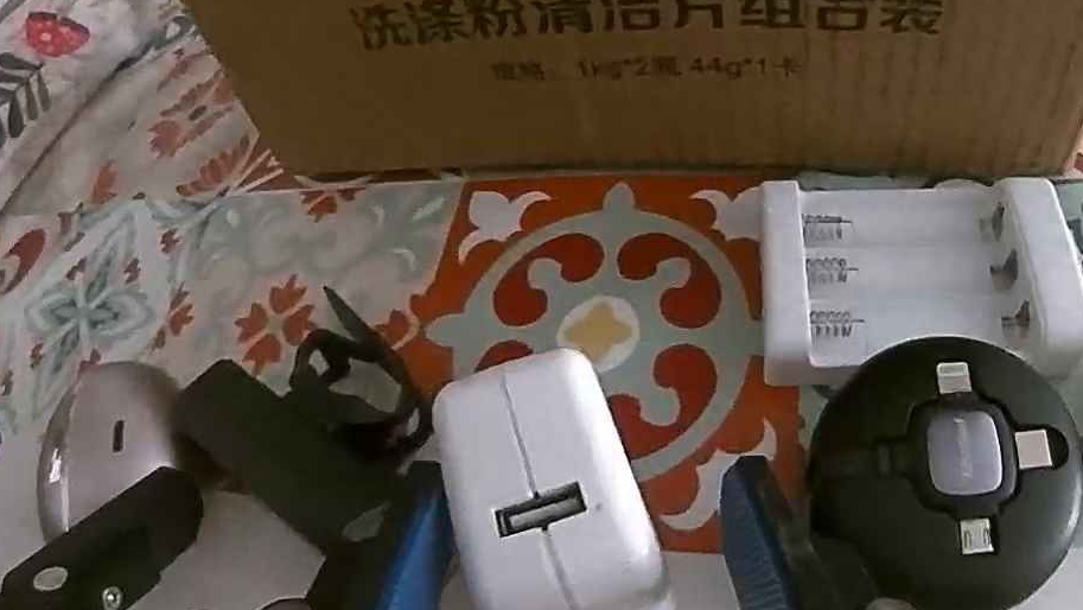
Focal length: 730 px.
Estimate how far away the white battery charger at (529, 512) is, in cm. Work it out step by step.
Real size ≈ 2.7 cm
Edges: (455, 536), (635, 480)
Apparent size = √((635 − 455)² + (536 − 480)²) = 189 px
Distance from the camera = focal length × real size / apparent size = 730 × 2.7 / 189 = 10.4 cm
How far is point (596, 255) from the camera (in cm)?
18.3
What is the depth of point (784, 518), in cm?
9.7
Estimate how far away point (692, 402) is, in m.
0.155
